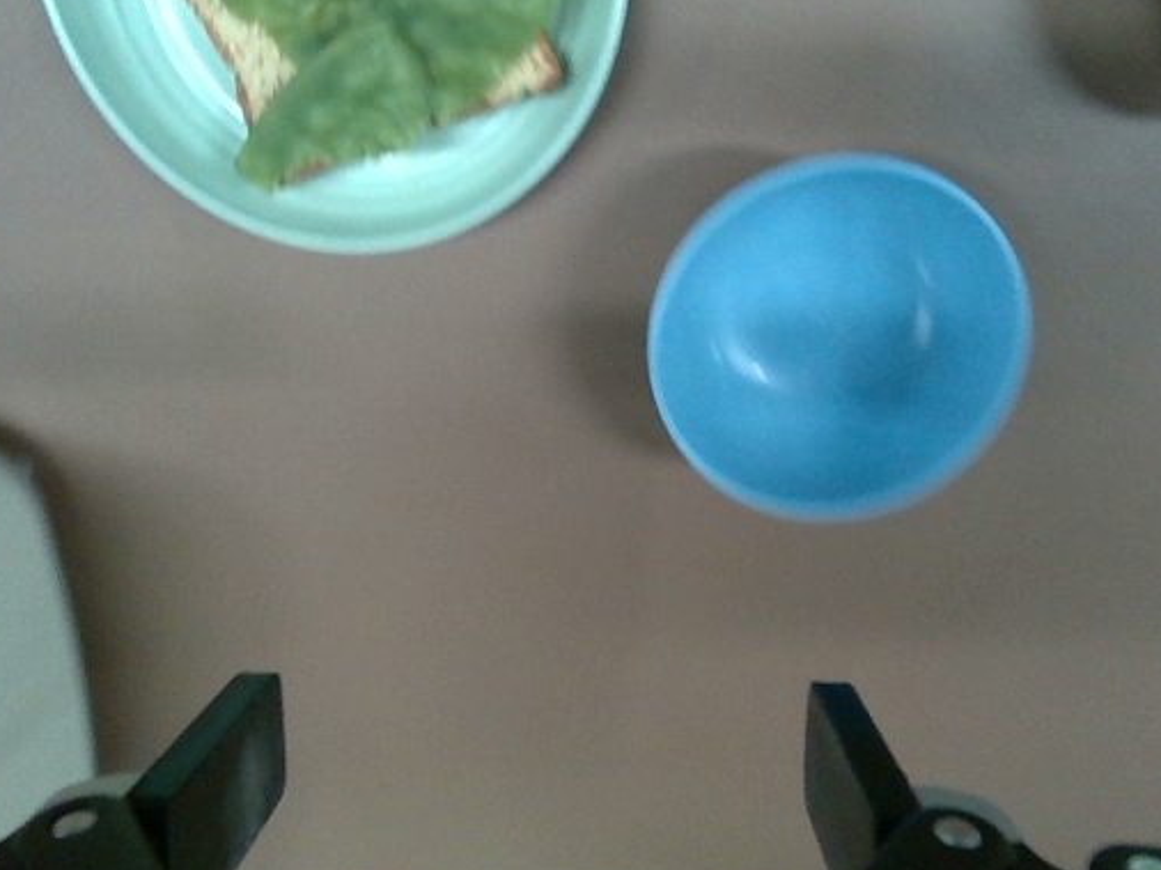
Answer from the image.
I'd like to know the width of the blue bowl at <840, 315>. (in m)
0.134 m
Depth to the green plate, please. (in m)
0.312 m
How far does the camera sit from the blue bowl at <840, 315> (m)?
0.359 m
